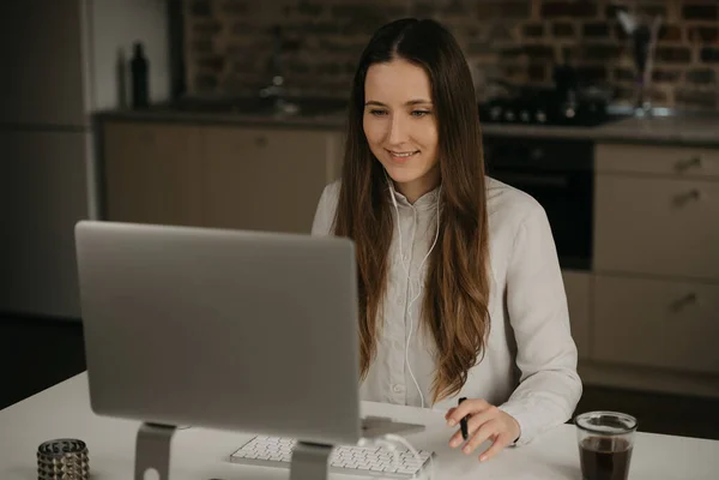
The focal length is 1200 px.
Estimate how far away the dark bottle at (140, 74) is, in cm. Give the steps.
Opposite edges: (139, 41), (139, 107)
Real span ≈ 26.7 cm
Apparent span = 107 − 41 = 66 px
Depth = focal length × real span ÷ apparent span = 1200 × 26.7 ÷ 66 = 485.5 cm
